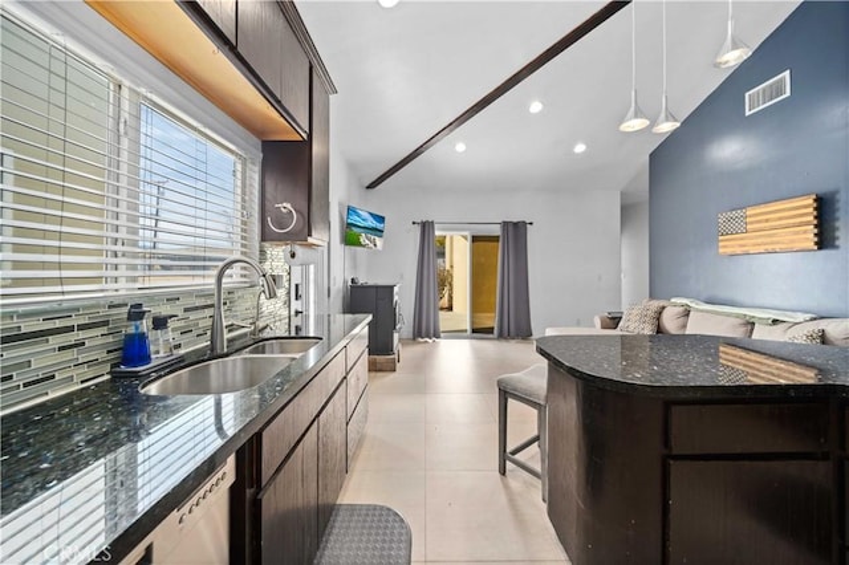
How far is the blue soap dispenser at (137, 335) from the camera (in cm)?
120.6
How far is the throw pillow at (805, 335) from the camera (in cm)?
277.9
